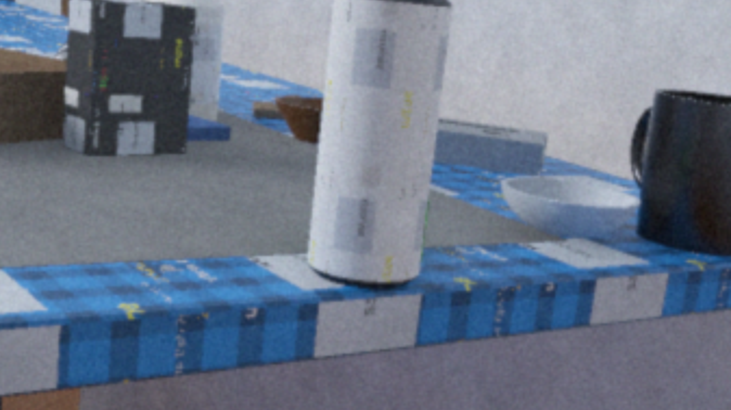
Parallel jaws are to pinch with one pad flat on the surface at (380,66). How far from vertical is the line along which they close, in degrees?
90 deg
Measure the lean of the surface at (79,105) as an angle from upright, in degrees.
0 deg
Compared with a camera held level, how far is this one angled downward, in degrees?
12 deg
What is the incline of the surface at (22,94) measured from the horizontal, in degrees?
90 deg
